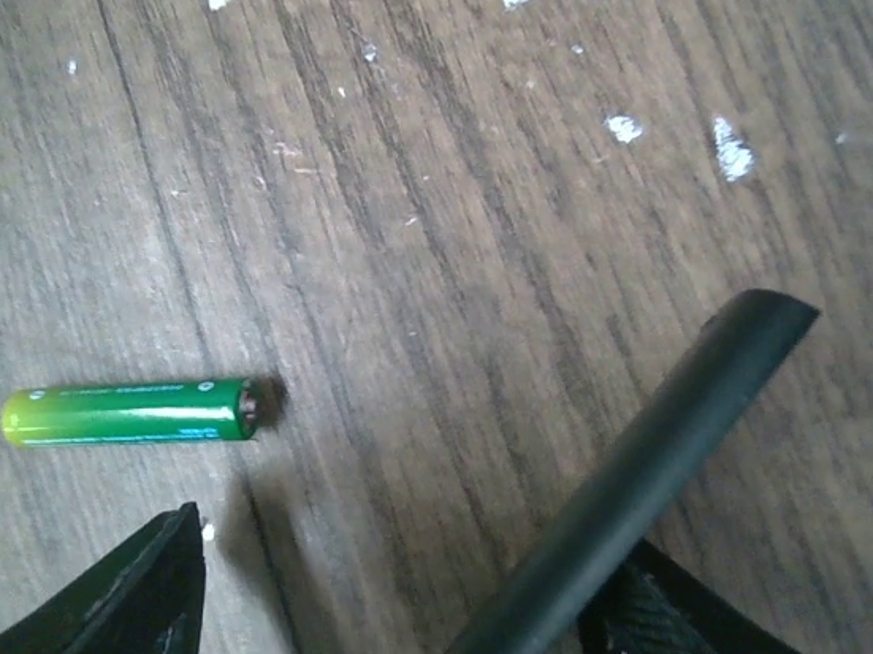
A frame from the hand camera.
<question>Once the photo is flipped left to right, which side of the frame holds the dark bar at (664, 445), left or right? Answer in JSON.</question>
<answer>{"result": "left"}</answer>
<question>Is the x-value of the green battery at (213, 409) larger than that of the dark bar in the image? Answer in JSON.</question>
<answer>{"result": "no"}</answer>
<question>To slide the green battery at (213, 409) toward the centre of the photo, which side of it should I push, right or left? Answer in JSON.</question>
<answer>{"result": "left"}</answer>
